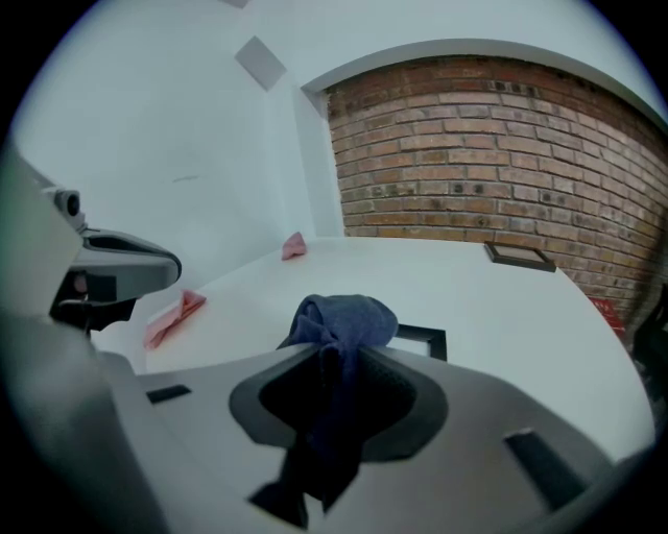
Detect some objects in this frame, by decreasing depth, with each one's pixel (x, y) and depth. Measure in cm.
pink cloth: [295, 245], 45.4 cm
black picture frame: [436, 340], 12.0 cm

